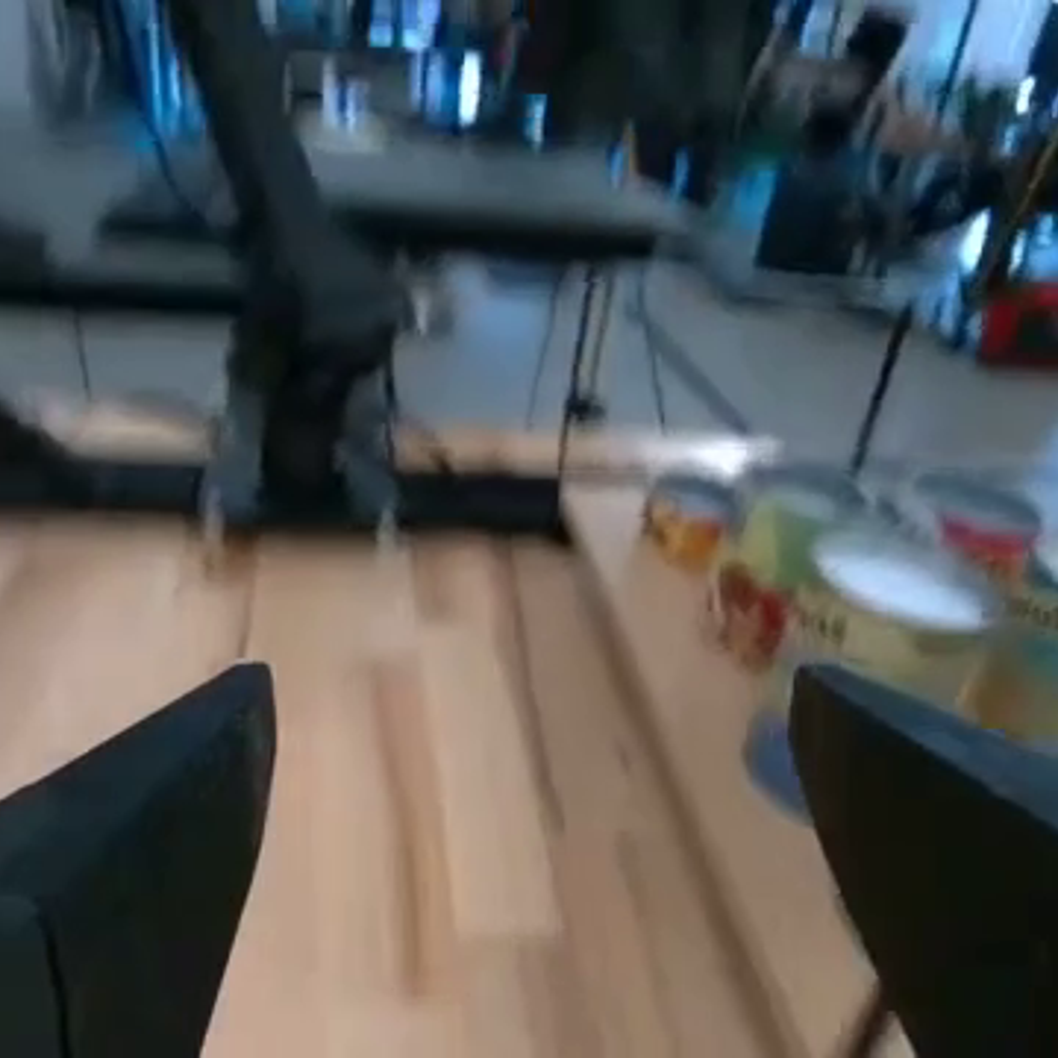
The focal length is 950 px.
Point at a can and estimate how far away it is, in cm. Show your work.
Position in the image: (800, 498)
Opposite edges: (717, 632), (820, 464)
Span in pixels = sqrt((820 - 717)^2 + (632 - 464)^2) = 197 px
Actual span: about 9.3 cm
Distance = focal length * actual span / span in pixels = 950 * 9.3 / 197 = 44.8 cm
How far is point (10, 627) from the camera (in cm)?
49.1
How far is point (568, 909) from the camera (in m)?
0.377
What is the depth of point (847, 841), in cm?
9.4
